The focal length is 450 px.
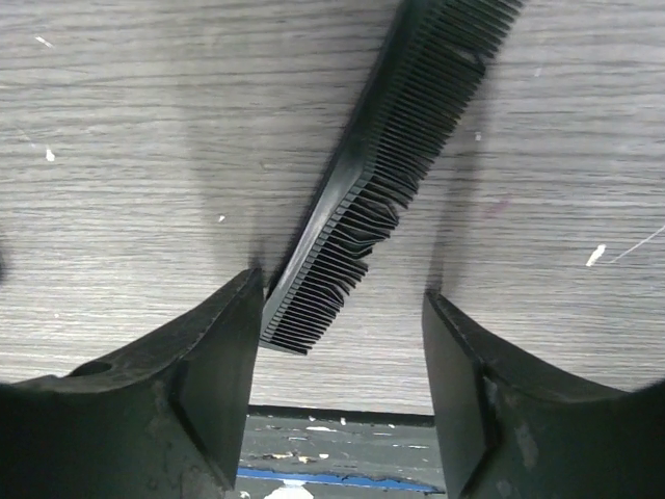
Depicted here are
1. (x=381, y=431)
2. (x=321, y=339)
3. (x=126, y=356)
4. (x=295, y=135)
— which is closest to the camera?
(x=126, y=356)

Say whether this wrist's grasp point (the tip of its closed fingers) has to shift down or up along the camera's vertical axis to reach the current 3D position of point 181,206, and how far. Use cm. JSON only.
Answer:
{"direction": "up", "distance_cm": 3.0}

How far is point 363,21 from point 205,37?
0.118 ft

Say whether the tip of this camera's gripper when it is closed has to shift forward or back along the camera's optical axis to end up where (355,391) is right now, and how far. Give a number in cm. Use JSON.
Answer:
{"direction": "forward", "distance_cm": 4.1}

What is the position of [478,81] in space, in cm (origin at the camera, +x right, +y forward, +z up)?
(3.3, 10.0, 3.8)

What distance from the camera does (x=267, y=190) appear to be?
0.421 ft

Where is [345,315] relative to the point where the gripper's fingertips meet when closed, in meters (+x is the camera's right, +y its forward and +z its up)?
(0.000, 0.010, -0.006)

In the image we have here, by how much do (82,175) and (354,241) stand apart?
3.19 inches

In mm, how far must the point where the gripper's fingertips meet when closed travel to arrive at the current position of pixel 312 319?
16

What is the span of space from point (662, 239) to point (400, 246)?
74 millimetres

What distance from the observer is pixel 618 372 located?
0.530ft

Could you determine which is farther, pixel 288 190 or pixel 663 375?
pixel 663 375

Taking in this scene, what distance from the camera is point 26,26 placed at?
0.350ft

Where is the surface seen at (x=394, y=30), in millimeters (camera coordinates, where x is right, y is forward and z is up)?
(13, 95, 47)

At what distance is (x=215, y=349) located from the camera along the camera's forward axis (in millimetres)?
95

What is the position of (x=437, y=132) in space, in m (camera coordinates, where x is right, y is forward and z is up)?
(0.026, 0.108, 0.028)

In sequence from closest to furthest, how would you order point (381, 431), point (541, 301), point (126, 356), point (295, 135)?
1. point (126, 356)
2. point (295, 135)
3. point (541, 301)
4. point (381, 431)

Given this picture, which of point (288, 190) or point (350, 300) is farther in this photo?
point (350, 300)

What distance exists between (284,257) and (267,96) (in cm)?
5.2

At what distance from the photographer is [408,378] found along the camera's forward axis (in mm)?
180

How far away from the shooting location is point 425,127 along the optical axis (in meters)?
0.107

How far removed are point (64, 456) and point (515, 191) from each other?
0.362ft

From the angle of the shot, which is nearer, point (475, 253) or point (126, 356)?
point (126, 356)

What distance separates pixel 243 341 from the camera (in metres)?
0.100

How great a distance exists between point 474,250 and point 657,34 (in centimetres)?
6.7

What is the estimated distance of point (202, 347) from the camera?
3.75 inches

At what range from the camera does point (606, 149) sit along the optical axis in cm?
10.6
